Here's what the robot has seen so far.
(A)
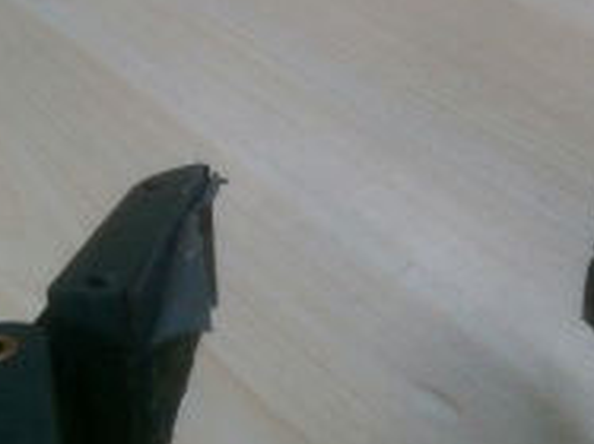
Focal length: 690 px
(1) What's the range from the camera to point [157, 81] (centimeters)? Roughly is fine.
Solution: 19 cm
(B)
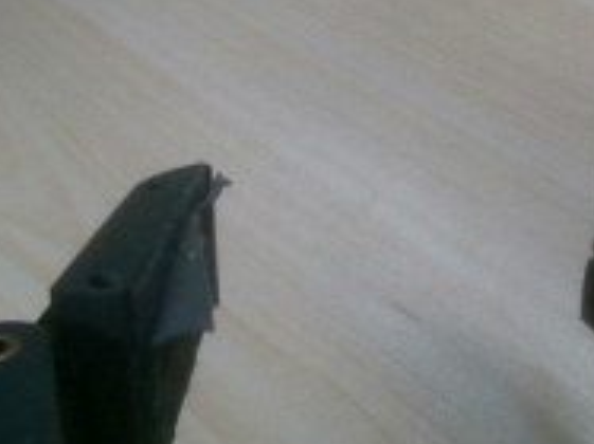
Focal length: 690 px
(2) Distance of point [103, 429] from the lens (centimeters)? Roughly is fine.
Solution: 7 cm
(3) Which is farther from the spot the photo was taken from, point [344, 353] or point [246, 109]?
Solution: Point [246, 109]
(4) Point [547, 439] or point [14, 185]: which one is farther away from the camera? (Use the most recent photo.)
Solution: Point [14, 185]
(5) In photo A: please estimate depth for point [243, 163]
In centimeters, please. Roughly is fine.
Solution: 17 cm
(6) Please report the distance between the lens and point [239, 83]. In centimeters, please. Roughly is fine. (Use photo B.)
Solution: 18 cm
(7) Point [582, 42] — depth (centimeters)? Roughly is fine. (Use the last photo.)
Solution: 17 cm
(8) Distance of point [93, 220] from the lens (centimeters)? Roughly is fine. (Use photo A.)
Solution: 17 cm
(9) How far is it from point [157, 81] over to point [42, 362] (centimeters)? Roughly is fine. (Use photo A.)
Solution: 13 cm
